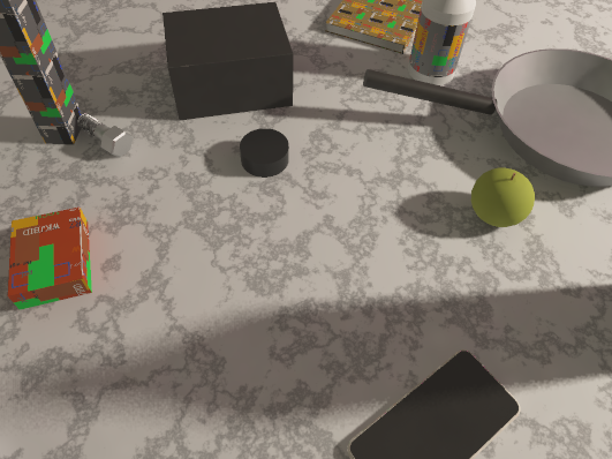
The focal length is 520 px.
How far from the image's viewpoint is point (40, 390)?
0.484 meters

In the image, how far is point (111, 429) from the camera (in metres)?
0.467

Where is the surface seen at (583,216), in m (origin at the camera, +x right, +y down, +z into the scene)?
(0.326, -0.017, 0.614)

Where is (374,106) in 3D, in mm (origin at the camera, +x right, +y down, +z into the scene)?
(94, -170, 712)

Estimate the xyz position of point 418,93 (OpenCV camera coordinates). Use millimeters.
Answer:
(142, -171, 649)

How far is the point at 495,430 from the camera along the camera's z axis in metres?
0.468

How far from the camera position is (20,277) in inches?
20.22

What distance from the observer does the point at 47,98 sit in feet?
1.943

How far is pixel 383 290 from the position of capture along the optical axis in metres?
0.552

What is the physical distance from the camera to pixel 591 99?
0.727 metres

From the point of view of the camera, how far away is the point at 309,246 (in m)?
0.580

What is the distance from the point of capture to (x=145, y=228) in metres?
0.586

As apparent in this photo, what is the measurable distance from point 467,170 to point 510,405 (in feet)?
0.943

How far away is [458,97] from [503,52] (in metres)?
0.207
